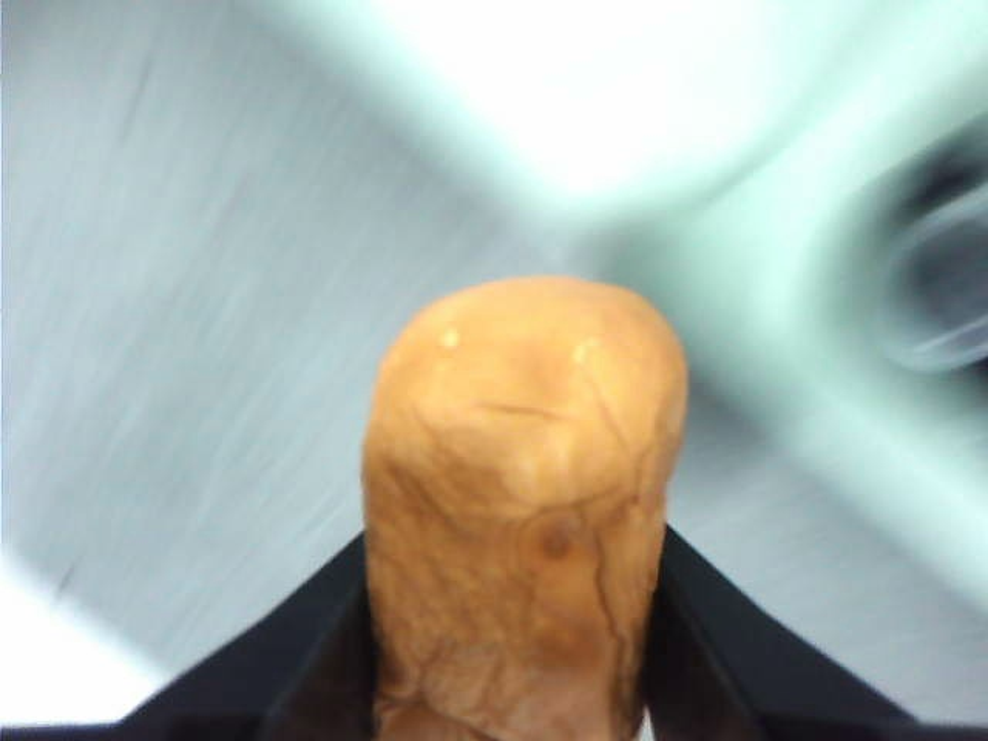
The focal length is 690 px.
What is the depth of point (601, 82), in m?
0.162
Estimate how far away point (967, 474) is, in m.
0.163
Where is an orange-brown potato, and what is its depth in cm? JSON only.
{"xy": [527, 428], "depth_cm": 8.1}
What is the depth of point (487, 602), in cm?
8.4
